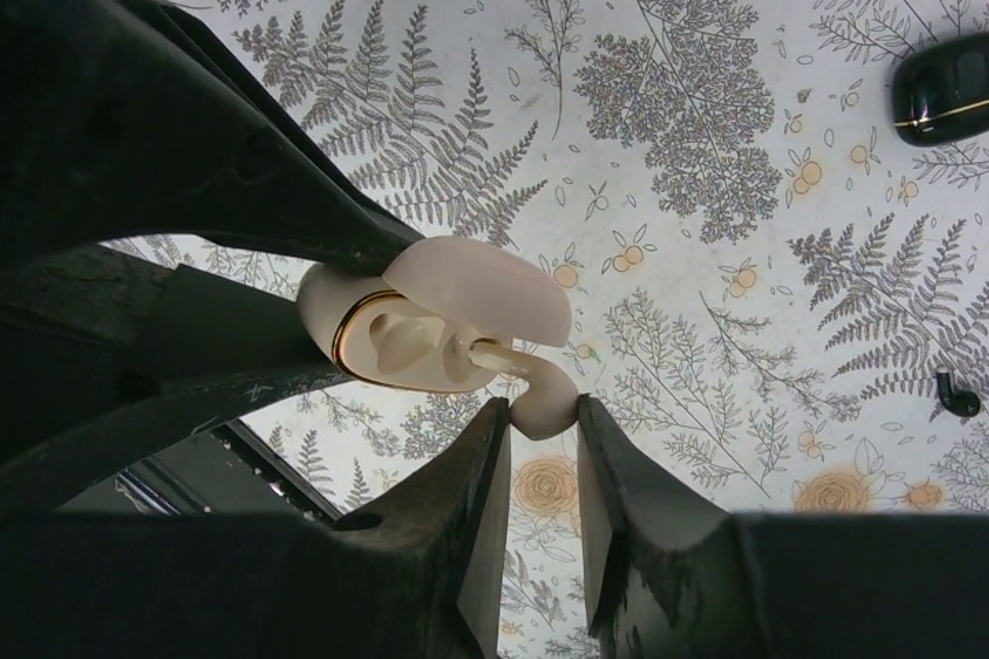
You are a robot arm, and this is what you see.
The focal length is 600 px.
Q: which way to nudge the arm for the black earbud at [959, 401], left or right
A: right
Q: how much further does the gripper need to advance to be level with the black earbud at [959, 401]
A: 9.9 centimeters
